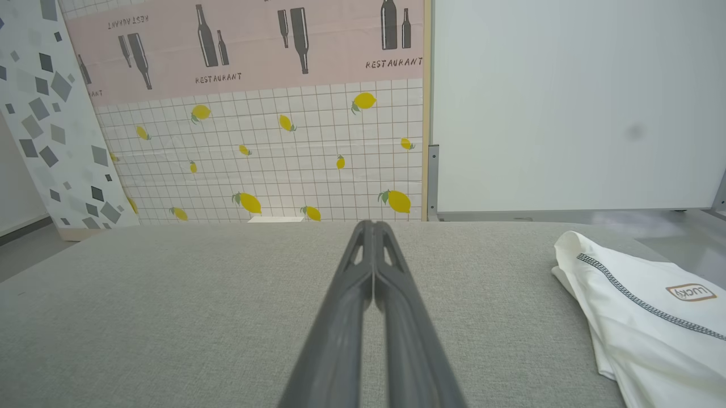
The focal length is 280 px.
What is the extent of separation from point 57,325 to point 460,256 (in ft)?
1.710

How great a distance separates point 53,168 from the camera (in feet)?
3.875

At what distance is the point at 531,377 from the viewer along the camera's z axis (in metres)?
0.230

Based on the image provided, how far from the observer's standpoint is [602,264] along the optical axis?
0.286m

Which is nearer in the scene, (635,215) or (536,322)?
(536,322)

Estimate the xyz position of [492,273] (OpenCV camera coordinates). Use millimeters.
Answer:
(163, 89, 353)

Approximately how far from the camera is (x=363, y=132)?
37.26 inches

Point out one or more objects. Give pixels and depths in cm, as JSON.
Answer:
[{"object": "garment", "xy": [641, 323], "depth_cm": 23.4}]

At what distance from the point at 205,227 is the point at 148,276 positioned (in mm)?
167

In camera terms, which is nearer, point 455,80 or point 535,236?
point 535,236

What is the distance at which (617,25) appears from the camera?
84.4cm

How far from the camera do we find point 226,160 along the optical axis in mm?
1057

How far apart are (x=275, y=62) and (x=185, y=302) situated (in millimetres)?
811

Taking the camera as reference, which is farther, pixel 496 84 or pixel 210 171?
pixel 210 171

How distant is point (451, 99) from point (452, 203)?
40.5cm

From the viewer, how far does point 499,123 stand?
1.004 meters

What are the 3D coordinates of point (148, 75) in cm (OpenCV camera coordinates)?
(-76.3, -45.7, 96.6)

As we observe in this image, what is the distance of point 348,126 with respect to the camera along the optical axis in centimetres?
94.7
